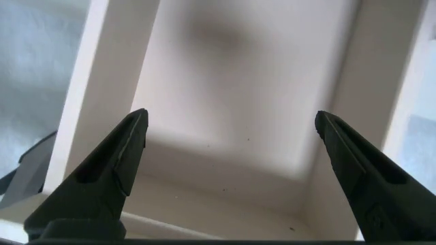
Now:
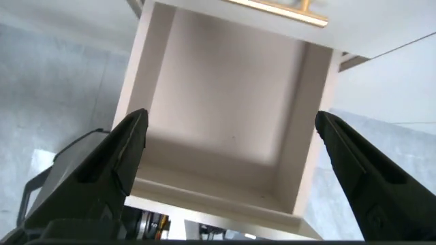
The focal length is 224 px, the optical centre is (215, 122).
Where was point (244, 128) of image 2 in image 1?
[265, 128]
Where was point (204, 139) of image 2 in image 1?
[210, 142]
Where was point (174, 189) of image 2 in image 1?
[160, 224]
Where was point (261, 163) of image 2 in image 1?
[289, 176]
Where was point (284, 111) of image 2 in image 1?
[322, 104]
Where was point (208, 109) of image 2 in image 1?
[215, 101]
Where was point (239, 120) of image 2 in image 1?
[258, 115]
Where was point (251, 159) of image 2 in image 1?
[274, 170]
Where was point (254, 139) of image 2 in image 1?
[279, 143]
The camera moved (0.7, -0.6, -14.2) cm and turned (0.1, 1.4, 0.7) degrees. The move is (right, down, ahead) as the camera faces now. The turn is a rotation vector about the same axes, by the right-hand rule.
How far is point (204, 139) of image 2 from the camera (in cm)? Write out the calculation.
In image 1: (210, 142)
Lens distortion: small
Corrected for the turn = (210, 142) rotated by (-0.1, -1.4, -0.7) degrees = (205, 143)
Parallax in y = 143 - 139 = 4 px, too small to triangulate
Estimated depth ≈ 50.9 cm
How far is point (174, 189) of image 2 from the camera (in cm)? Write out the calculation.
In image 1: (160, 224)
Lens distortion: small
Corrected for the turn = (160, 224) rotated by (-0.1, -1.4, -0.7) degrees = (155, 226)
Parallax in y = 226 - 189 = 37 px
Pixels from centre = 226 - 122 = 104 px
Depth = (focal length * move down - pixels from centre * move ahead) / parallax = (224 * (-0.6) - 104 * (-14.2)) / 37 = (-134.4 - (-1476.8)) / 37 = 1342.4 / 37 = 36.3 cm
